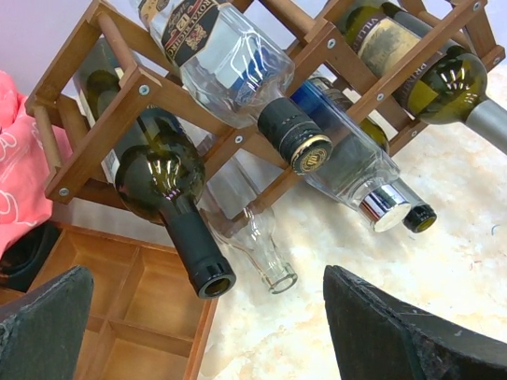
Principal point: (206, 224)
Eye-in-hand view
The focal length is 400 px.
[request] Assuming the axes x right, y down, z forward, what is the location of the wine bottle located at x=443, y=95 in inches relative to the camera?
[reply] (8.8, -4.8, 14.9)
